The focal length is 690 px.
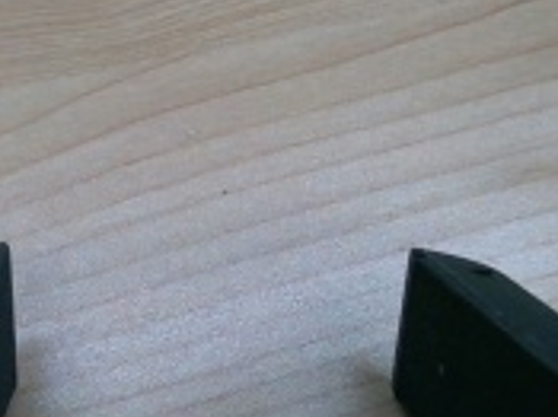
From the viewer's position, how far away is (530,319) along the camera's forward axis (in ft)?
0.263

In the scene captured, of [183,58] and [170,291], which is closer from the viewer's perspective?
[170,291]

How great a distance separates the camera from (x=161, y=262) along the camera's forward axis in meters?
0.119

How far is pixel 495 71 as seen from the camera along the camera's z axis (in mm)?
157

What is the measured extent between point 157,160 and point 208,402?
48 millimetres

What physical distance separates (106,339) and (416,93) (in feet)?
0.267

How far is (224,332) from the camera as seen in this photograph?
114 millimetres

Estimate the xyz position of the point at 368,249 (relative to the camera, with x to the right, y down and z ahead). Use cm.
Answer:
(1.5, 0.8, 12.8)

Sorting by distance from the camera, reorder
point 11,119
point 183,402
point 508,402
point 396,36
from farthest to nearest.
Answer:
1. point 396,36
2. point 11,119
3. point 183,402
4. point 508,402

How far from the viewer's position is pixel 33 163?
0.413 ft

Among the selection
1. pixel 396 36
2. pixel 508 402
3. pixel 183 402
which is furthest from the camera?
pixel 396 36

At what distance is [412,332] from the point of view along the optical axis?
0.312 ft

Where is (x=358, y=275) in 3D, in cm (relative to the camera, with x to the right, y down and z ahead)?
(1.3, 1.2, 12.5)

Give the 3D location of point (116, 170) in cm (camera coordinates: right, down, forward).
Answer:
(-3.1, -0.7, 12.8)

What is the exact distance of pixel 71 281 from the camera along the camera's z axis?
114 millimetres

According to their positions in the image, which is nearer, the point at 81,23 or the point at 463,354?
the point at 463,354

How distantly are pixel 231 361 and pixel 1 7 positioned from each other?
0.307ft

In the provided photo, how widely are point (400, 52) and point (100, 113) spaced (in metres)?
0.065

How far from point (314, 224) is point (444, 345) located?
0.045 metres

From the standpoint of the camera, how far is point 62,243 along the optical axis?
11.8cm

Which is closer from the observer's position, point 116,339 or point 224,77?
point 116,339

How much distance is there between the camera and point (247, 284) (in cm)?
12.0

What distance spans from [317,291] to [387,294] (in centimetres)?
1.2
